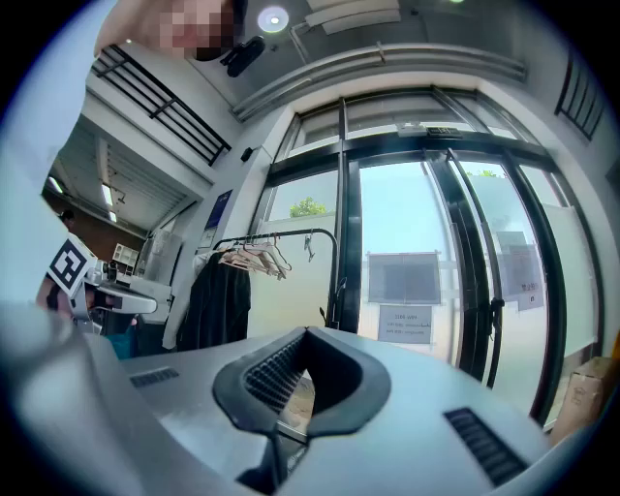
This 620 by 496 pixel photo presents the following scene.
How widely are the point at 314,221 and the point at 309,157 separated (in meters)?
0.790

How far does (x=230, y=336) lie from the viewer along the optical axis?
33.96 inches

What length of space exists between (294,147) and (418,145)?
5.620ft

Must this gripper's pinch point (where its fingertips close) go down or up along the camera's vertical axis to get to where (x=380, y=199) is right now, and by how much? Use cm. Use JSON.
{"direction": "up", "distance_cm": 44.5}

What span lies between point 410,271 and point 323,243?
0.611 meters

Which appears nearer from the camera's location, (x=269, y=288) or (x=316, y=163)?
(x=269, y=288)

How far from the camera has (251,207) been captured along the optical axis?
141.7 centimetres

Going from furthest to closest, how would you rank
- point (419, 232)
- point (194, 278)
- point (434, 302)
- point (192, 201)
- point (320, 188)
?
point (192, 201) > point (320, 188) > point (419, 232) > point (194, 278) > point (434, 302)

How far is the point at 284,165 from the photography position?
1.555 m

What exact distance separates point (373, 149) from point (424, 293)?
1.265 m

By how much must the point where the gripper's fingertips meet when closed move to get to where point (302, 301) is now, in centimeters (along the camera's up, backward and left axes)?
(-29.4, -86.8, 4.4)

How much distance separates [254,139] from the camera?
177.6cm

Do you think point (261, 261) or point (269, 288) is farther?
point (269, 288)

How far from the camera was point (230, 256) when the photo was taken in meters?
0.634

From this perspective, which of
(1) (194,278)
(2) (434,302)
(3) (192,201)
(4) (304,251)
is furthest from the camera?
(3) (192,201)

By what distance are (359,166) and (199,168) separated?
6.825ft

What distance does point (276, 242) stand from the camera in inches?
33.26

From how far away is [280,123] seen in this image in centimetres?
180.8

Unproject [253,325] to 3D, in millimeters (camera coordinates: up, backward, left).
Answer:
(-595, -1067, 458)

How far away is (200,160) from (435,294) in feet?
9.531

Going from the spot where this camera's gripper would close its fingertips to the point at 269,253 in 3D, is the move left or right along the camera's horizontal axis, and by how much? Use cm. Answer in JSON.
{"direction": "left", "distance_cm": 22.2}

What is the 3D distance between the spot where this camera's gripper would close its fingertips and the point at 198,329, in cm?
79.6

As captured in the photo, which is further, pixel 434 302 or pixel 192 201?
pixel 192 201

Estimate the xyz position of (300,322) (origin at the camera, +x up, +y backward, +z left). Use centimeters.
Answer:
(-47.5, -92.3, 6.3)

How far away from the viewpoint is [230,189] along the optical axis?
1.409 meters

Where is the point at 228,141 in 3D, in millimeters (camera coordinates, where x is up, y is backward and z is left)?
(2043, -2149, 1530)

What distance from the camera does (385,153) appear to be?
1.115 m
